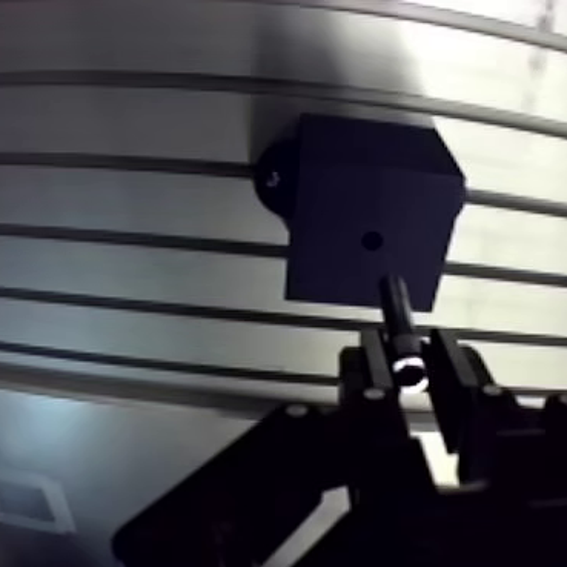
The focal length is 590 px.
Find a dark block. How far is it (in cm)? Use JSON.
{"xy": [380, 182], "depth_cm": 25.3}
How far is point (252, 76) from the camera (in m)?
0.293
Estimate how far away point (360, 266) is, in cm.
27.6
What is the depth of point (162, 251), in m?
0.354
